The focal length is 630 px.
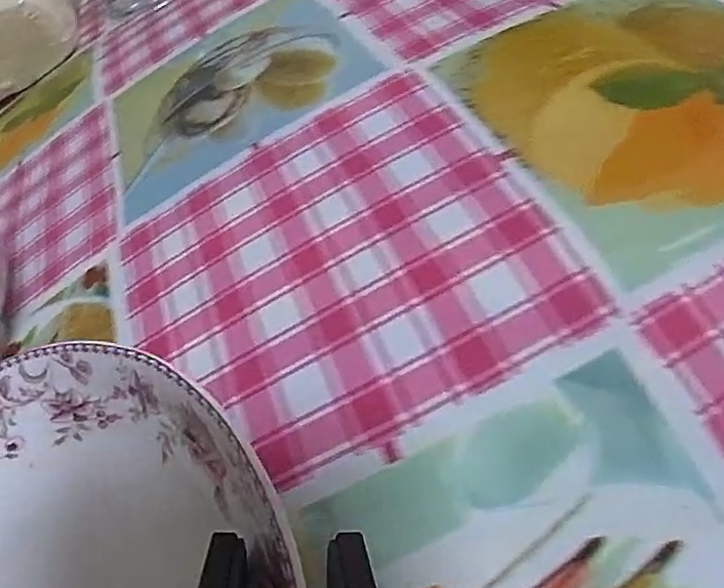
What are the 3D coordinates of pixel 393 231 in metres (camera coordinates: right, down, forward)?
(0.009, -0.017, 0.173)

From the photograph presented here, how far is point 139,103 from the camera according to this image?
11.20 inches

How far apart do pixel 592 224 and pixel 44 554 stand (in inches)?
6.71

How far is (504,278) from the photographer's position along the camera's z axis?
0.492ft

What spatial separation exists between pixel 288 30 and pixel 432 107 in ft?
0.356

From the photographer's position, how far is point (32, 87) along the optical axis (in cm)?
37.9

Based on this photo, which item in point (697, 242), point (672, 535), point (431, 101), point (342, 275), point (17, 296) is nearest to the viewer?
point (672, 535)

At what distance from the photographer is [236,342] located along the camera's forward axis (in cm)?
17.0

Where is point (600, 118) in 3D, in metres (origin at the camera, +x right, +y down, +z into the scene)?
(0.070, -0.053, 0.171)

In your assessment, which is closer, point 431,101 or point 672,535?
point 672,535

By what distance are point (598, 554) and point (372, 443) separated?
0.181 ft

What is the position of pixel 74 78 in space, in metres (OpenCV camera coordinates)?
(-0.171, -0.139, 0.344)

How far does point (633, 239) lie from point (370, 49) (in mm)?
136

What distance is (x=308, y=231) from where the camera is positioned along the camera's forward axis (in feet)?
0.608

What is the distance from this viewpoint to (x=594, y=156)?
16.3cm

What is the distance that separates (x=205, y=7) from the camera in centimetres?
32.4

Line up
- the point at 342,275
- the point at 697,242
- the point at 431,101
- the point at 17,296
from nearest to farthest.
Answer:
the point at 697,242, the point at 342,275, the point at 431,101, the point at 17,296

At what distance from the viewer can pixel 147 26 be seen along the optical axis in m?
0.346

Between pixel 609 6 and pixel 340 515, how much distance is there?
19.6 cm

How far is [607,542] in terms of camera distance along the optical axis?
0.106 m

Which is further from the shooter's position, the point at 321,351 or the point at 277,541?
the point at 321,351

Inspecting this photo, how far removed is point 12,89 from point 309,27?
0.830 feet

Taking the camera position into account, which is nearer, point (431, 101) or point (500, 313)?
point (500, 313)
